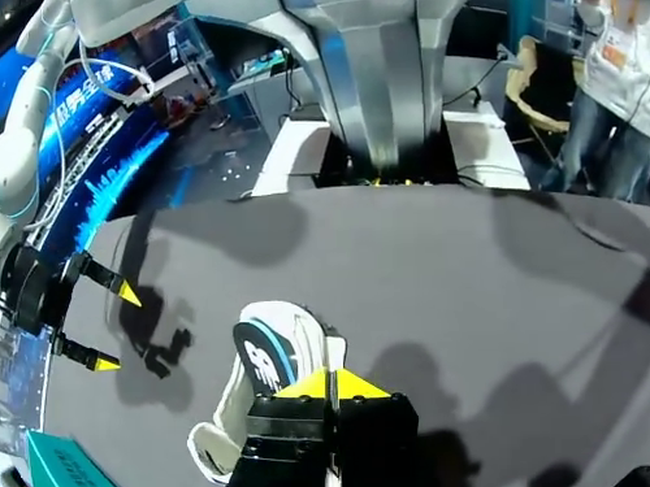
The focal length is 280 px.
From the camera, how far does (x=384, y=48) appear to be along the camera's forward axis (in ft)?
1.495

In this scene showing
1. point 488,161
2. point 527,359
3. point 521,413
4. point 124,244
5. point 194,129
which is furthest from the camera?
point 194,129

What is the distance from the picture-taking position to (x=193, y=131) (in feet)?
8.934

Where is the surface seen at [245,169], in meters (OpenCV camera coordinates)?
(-0.584, -0.545, 1.904)

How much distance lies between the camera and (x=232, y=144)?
7.218 feet

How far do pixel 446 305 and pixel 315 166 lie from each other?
2.089ft

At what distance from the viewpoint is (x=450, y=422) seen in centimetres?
22.0

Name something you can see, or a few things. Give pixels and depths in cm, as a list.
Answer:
- sneaker (263, 355): 21.6 cm

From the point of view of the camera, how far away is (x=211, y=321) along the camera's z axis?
1.219ft

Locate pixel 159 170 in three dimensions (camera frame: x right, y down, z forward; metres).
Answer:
(-1.736, -0.794, 2.440)

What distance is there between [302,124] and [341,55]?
0.525 meters

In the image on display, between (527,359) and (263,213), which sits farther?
(263,213)

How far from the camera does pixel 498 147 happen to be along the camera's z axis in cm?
69.3

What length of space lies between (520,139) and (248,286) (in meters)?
1.782

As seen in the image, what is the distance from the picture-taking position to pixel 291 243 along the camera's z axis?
406 millimetres

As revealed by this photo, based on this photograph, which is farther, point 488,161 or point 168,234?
point 488,161

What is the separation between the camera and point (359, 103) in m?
0.584

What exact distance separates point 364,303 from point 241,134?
2.356 metres
